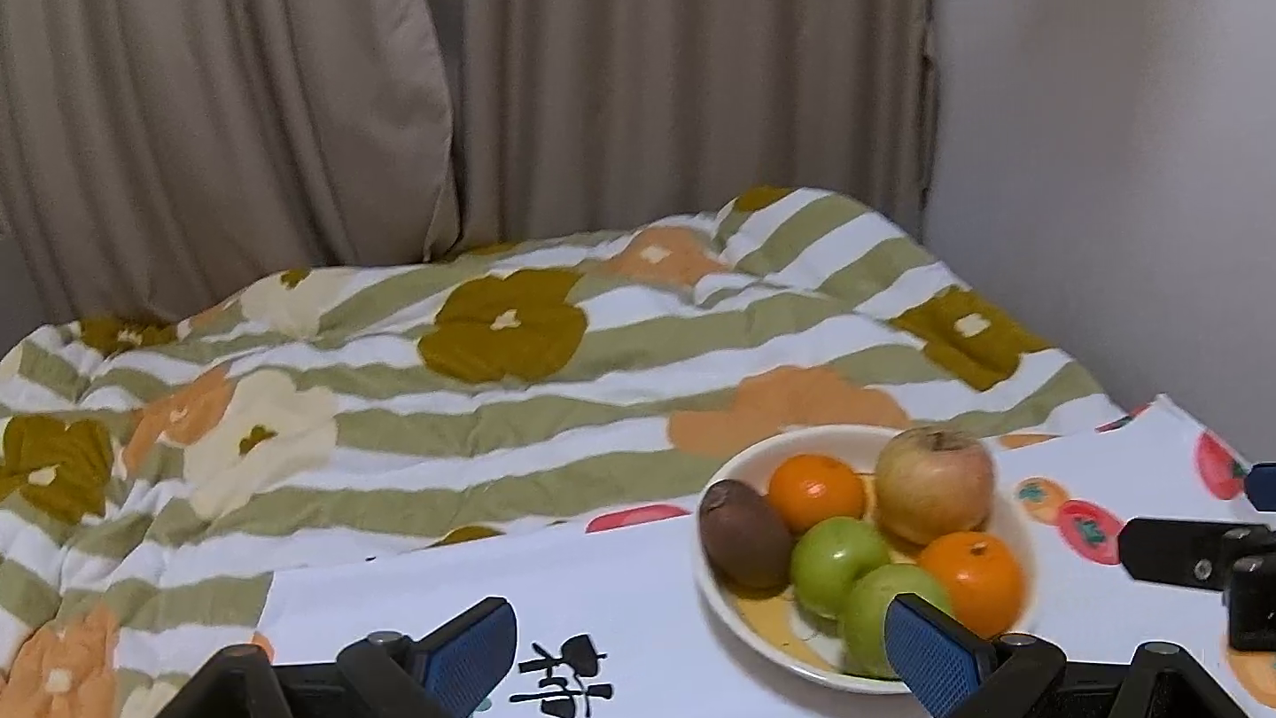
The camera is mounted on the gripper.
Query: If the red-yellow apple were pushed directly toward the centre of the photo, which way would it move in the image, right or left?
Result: left
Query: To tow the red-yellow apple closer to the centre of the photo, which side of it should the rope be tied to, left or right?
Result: left
